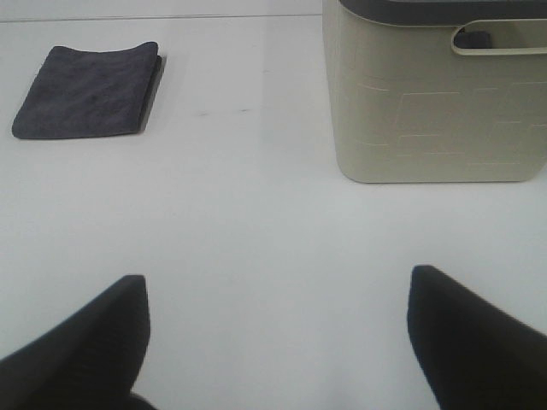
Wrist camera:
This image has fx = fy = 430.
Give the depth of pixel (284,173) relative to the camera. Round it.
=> about 46 cm
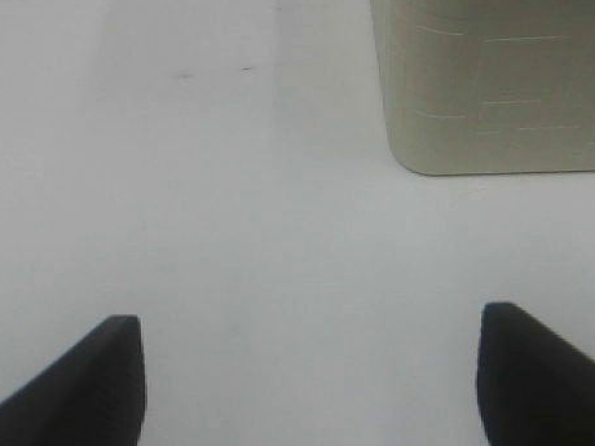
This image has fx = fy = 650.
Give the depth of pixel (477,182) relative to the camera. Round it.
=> about 44 cm
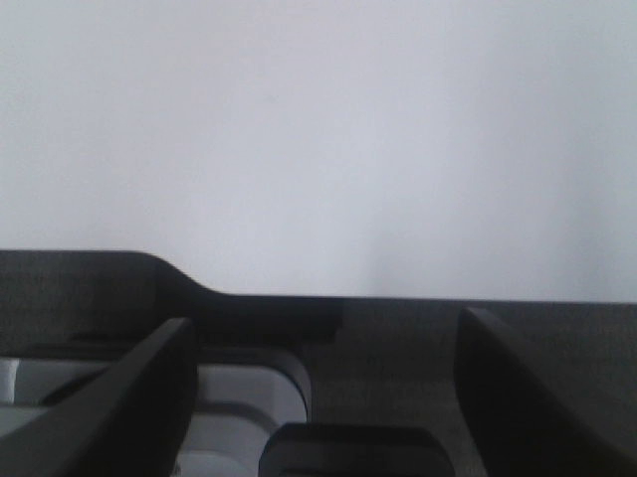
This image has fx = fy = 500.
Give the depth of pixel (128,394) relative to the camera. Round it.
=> about 8 cm
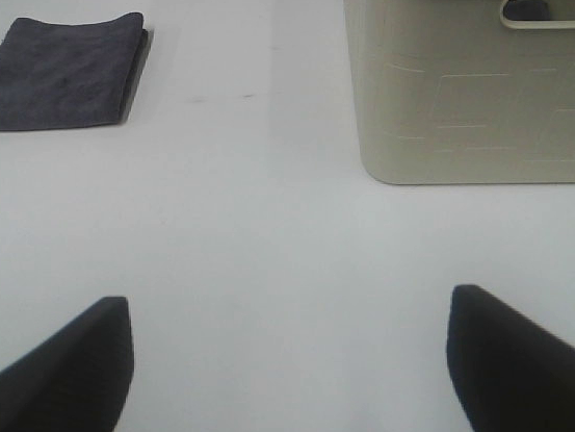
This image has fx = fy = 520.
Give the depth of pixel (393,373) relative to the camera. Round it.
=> about 35 cm
